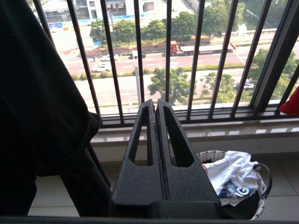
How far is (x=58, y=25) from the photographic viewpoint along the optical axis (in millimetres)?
879

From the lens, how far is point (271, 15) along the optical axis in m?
0.933

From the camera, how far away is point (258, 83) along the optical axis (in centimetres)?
118.0

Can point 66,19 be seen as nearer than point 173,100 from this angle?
Yes

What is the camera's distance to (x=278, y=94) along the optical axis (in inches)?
48.07

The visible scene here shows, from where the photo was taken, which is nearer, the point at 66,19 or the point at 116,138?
the point at 66,19

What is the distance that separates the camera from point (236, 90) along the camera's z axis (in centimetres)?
116.9

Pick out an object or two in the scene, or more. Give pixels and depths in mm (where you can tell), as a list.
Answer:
- laundry basket [263,184]
- white garment [233,171]: 940 mm

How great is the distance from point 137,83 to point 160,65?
0.510 ft

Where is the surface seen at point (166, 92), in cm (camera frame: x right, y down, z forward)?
(8.8, -10.6, 111.0)

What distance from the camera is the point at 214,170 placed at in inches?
37.89

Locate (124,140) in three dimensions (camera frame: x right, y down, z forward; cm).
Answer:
(-15.0, 16.7, 119.6)

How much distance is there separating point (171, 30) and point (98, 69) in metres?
0.402

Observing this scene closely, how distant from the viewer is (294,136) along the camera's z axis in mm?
1210

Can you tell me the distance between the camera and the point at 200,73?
1.079 meters

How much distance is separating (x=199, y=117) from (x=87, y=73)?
2.221 ft

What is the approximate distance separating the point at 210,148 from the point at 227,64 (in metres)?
0.508
